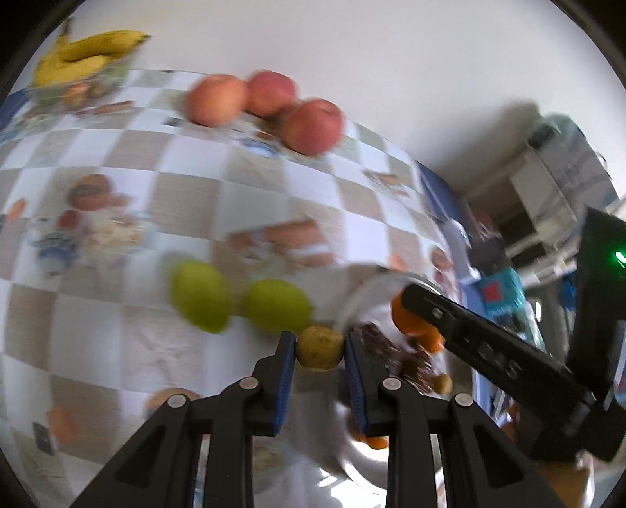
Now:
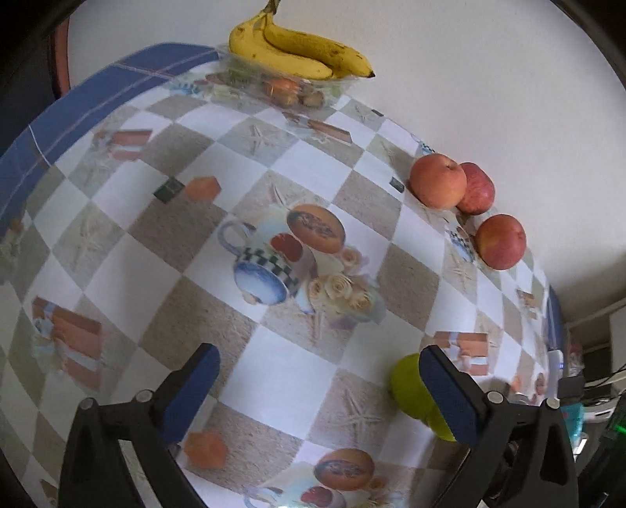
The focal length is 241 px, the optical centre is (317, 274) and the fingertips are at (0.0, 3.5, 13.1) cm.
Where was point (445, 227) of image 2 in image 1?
[234, 136]
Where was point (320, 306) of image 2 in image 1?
[97, 255]
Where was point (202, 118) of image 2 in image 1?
[16, 154]
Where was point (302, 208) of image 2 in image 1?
[79, 183]
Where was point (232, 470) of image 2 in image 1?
[85, 440]
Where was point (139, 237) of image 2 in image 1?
out of view
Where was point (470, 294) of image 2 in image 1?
[274, 185]
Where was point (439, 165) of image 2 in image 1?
[207, 85]
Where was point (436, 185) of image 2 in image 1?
[207, 102]
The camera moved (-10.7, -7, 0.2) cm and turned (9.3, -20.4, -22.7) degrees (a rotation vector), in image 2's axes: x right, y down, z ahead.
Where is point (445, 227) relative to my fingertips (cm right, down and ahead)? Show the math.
Match in image 1: (234, 136)
Lens distortion: too large to triangulate
Estimated depth ≈ 27.3 cm
Right of the camera ≈ 16.4 cm
Down from the camera ≈ -6.1 cm
From the fingertips = (right, down, depth) − fingertips = (16.4, -6.1, 27.3) − (0.0, 3.5, 13.1) = (16.4, -9.6, 14.2) cm
Between the fingers? no
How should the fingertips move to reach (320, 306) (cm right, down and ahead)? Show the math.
Match in image 1: (97, 255)
Lens distortion: too large to triangulate
Estimated depth ≈ 18.4 cm
Right of the camera = (x − centre x) × depth ÷ focal length = (320 − 317) × 18.4 ÷ 241 = 0.2 cm
Down from the camera = (y − centre y) × depth ÷ focal length = (306 − 274) × 18.4 ÷ 241 = 2.4 cm
From the fingertips = (right, down, depth) − fingertips = (0.2, 2.4, 18.4) − (0.0, 3.5, 13.1) = (0.2, -1.1, 5.3) cm
Between the fingers? no
